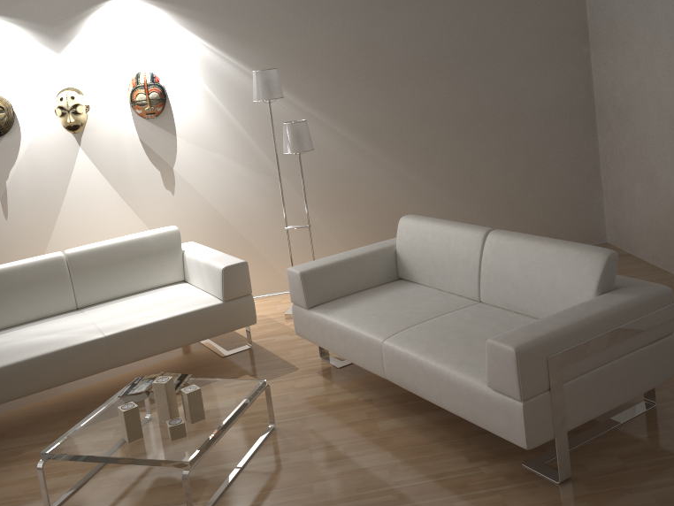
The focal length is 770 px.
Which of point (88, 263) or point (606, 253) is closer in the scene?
point (606, 253)

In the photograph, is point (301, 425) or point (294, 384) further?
point (294, 384)

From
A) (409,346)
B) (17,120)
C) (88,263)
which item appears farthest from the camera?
(17,120)

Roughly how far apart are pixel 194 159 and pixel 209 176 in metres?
0.16

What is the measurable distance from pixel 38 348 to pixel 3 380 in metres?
0.23

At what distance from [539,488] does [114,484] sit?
1.77m

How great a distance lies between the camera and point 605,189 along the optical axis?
5909 millimetres

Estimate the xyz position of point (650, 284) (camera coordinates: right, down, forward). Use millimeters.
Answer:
(1312, 126, 3306)

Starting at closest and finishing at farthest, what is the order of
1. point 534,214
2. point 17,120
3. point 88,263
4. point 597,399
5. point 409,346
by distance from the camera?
point 597,399 → point 409,346 → point 88,263 → point 17,120 → point 534,214

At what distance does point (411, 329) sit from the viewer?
3.67 m

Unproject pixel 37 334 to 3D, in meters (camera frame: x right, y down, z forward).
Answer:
(-1.64, 0.44, 4.30)

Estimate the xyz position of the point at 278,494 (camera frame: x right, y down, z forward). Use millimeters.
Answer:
(-236, 952, 3227)

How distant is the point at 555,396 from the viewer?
2958 mm

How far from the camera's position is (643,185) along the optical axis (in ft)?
17.4

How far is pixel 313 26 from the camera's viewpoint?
542 centimetres

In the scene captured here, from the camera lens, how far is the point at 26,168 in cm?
542

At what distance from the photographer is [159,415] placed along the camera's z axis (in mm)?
3380

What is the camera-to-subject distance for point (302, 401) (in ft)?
13.2

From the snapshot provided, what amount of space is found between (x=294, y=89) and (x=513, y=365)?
10.6 feet

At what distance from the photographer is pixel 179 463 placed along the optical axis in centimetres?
306

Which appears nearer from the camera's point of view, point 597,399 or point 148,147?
point 597,399

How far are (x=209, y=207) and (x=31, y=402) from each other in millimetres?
1840

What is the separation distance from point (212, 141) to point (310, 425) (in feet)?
8.22
